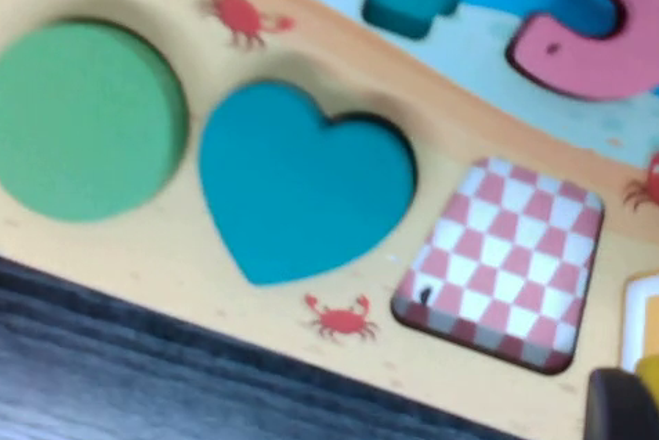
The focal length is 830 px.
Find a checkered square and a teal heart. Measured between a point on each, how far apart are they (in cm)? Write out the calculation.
Checkered square: at (495, 282), depth ≈ 14.7 cm
Teal heart: at (307, 188), depth ≈ 13.4 cm
Difference across the image ≈ 3.5 cm
Depth difference = 14.7 - 13.4 = 1.3 cm
Total distance = √(difference across the image² + depth difference²) = √(3.5² + 1.3²) = 3.7 cm
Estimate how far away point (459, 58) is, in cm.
13.5
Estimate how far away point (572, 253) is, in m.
0.145
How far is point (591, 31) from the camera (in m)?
0.132
